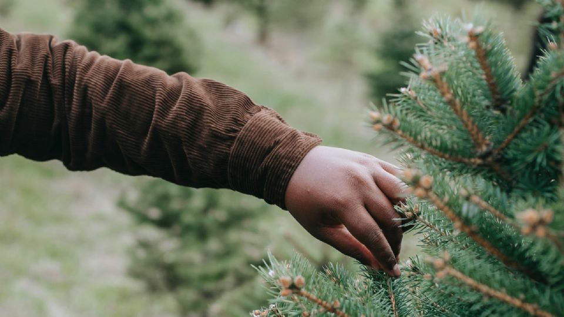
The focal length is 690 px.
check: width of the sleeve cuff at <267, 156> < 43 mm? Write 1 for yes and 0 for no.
0
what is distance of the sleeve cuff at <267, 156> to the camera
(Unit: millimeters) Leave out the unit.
799
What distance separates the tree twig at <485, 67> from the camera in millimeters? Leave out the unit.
591
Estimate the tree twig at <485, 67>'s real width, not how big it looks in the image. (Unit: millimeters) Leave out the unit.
7
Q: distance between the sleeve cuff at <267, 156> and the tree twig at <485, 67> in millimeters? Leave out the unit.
292
